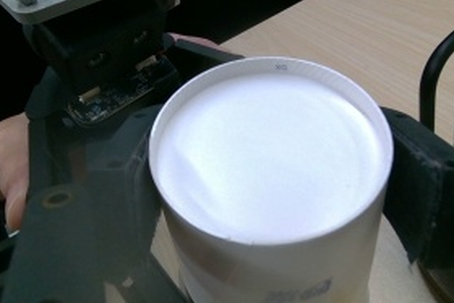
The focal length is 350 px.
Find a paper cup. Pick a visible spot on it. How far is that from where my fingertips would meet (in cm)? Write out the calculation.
Where the fingertips would meet: at (262, 128), depth ≈ 11.2 cm
Paper cup: at (271, 140), depth ≈ 7.7 cm
Ahead = object depth - fingertip depth = 7.7 - 11.2 = -3.5 cm
Right of the fingertips ≈ -0.1 cm
Down from the fingertips ≈ 0.0 cm
Distance = sqrt(ahead^2 + right^2 + down^2) = sqrt((-3.5)^2 + (-0.1)^2 + 0.0^2) = 3.5 cm
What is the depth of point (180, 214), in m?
0.066
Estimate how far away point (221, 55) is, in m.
0.167
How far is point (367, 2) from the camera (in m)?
0.449
